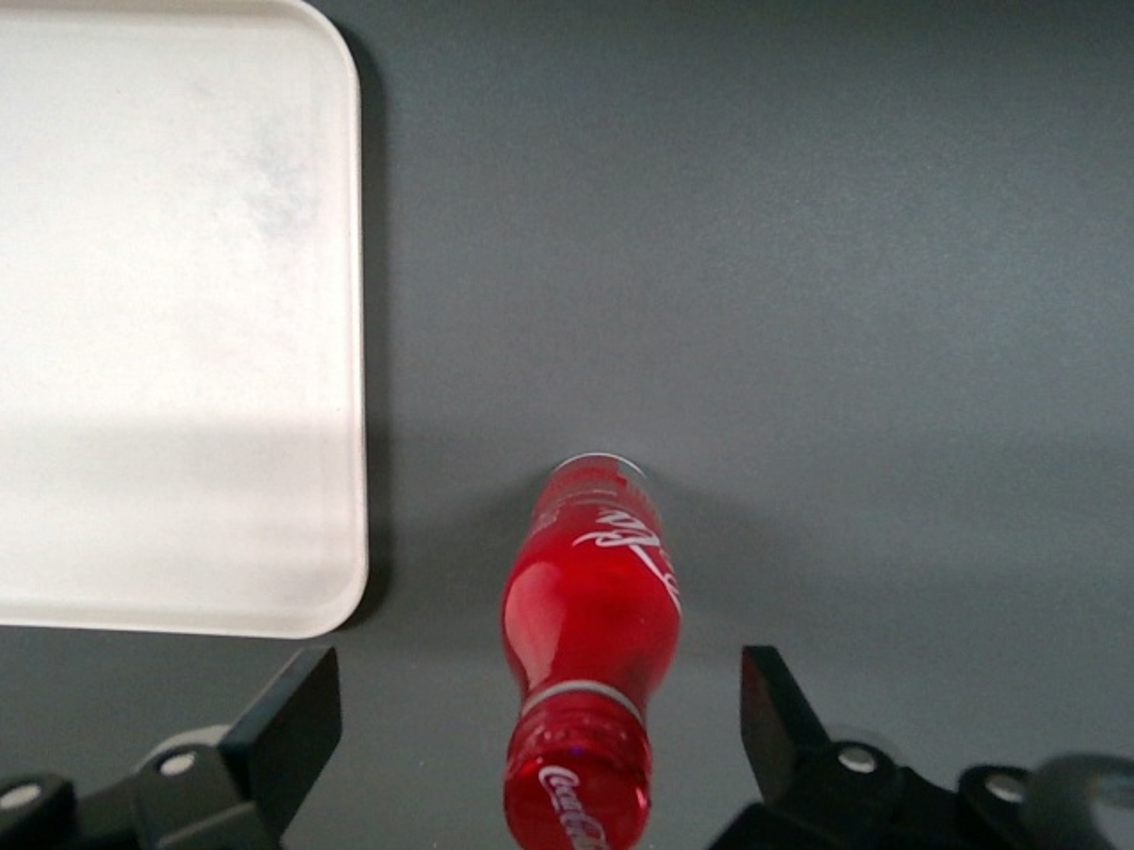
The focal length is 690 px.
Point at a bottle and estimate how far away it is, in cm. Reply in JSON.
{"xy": [589, 601], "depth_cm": 16.7}
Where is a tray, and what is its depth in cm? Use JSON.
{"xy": [176, 321], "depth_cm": 29.2}
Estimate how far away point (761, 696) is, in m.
0.118
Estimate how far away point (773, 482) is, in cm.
29.8
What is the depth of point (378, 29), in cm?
27.1
